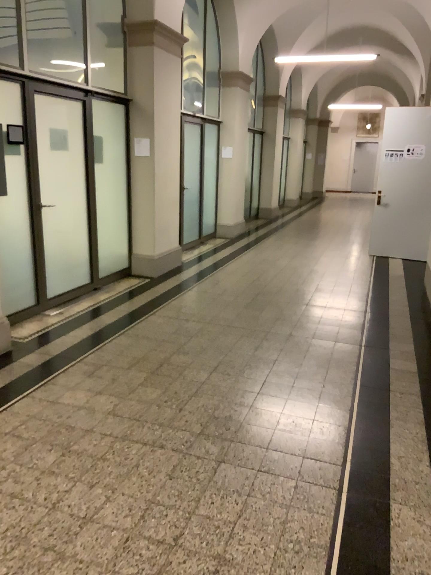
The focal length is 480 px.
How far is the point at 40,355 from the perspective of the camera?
3.74m

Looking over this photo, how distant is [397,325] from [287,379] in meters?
1.71

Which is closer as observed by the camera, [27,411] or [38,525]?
[38,525]

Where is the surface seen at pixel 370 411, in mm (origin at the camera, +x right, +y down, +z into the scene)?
(998, 832, 3080)

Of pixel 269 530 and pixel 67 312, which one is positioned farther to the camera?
pixel 67 312

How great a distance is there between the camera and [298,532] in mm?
2057

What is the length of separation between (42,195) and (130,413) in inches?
101

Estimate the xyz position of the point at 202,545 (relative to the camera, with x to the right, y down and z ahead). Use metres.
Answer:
(-0.05, 1.08, 1.96)

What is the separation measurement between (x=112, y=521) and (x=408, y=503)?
4.51 feet

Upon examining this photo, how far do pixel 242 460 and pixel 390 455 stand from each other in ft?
2.69

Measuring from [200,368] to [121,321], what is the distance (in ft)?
3.95

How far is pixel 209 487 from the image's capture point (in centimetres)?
231

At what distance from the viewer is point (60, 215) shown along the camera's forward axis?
4887 mm

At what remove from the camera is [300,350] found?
3.99 meters

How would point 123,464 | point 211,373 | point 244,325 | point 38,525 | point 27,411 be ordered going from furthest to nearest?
point 244,325 > point 211,373 > point 27,411 > point 123,464 > point 38,525

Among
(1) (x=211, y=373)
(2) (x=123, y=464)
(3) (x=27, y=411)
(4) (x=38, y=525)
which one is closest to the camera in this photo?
(4) (x=38, y=525)

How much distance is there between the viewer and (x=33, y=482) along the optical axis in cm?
231

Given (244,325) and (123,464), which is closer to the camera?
(123,464)

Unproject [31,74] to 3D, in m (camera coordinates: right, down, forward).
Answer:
(-1.64, -1.85, 4.30)

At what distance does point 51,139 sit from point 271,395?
3211mm

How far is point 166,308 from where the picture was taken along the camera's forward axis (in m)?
4.91

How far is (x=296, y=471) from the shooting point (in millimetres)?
2459

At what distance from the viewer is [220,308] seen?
196 inches
